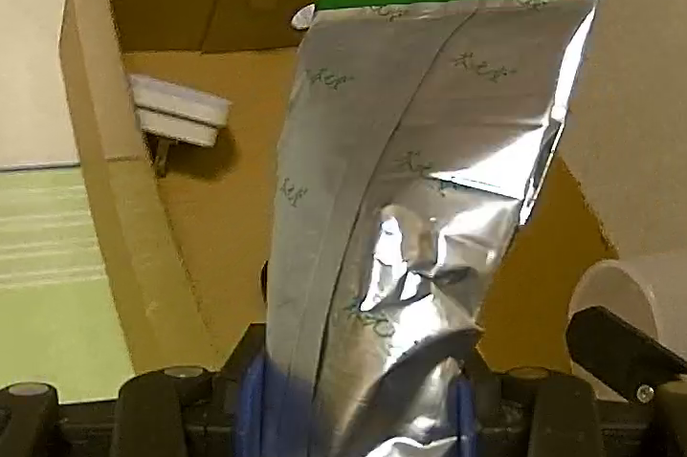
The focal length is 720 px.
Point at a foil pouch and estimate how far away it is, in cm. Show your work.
Position in the image: (429, 99)
Endpoints: (273, 220), (496, 268)
Size in the image = √((496 - 273)² + (268 - 220)²) = 228 px
Real size ≈ 4.3 cm
Depth = focal length × real size / size in the image = 720 × 4.3 / 228 = 13.6 cm
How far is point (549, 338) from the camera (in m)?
0.383
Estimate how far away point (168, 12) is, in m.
0.447
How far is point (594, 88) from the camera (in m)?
0.927
